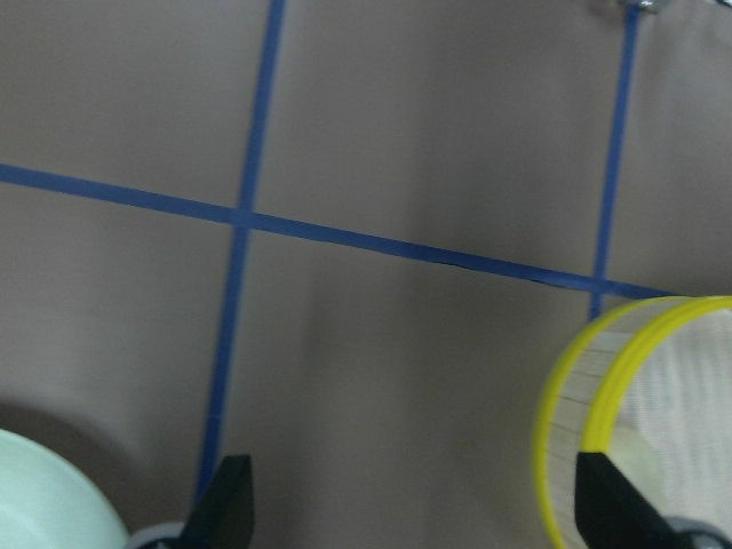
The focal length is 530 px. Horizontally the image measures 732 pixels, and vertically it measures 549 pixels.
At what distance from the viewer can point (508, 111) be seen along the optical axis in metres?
0.359

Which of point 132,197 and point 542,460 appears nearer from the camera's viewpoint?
point 132,197

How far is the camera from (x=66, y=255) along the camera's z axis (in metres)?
0.301

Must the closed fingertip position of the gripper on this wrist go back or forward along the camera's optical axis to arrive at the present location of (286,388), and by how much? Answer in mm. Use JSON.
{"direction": "forward", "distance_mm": 160}

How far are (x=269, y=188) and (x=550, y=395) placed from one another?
22.3 cm

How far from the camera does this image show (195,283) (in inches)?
12.34

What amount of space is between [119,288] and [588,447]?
283 mm

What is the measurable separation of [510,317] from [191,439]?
21.3cm

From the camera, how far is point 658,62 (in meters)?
0.385

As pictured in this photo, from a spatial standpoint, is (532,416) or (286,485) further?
(532,416)

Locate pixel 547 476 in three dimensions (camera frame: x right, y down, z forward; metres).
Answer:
(0.111, 0.128, 0.332)

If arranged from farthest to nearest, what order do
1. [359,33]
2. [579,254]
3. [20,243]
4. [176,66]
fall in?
[579,254] > [359,33] > [176,66] > [20,243]

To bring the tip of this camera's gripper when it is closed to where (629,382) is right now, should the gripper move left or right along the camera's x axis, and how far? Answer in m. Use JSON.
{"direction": "right", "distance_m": 0.141}

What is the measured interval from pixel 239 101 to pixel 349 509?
259mm

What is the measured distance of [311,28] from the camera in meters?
0.336

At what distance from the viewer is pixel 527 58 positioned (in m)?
0.364

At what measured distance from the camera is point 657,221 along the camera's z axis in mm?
378

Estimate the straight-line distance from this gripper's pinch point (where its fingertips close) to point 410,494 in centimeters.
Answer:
19.0

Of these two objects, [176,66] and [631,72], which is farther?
[631,72]

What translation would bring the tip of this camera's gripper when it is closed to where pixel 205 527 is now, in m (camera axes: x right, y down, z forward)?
(-0.047, -0.005, -0.049)

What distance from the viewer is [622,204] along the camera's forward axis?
0.373 m

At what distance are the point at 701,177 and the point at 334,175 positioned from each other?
272mm

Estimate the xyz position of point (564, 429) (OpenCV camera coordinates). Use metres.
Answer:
(0.119, 0.096, 0.325)

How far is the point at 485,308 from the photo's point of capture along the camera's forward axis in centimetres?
34.9

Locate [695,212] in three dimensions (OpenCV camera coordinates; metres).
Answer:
(0.237, -0.045, 0.385)

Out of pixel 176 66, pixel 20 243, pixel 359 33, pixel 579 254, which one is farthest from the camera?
pixel 579 254

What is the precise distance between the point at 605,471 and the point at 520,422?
0.226m
